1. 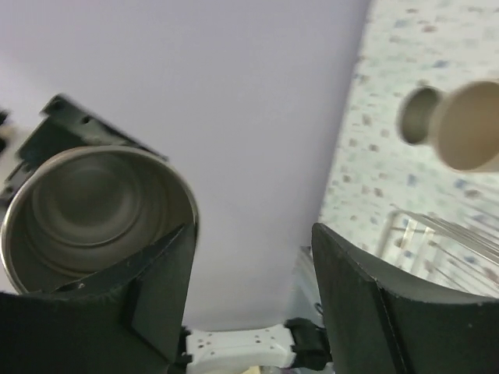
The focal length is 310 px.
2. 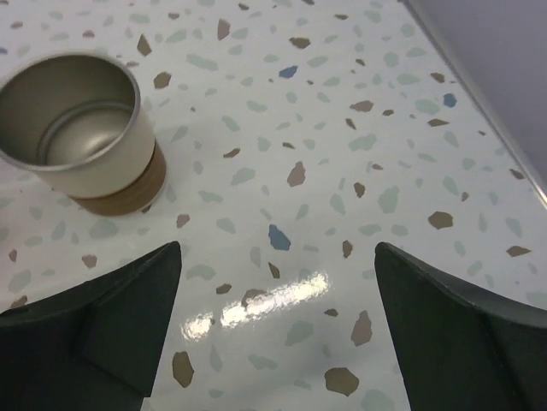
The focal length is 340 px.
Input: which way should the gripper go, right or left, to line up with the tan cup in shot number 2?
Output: left
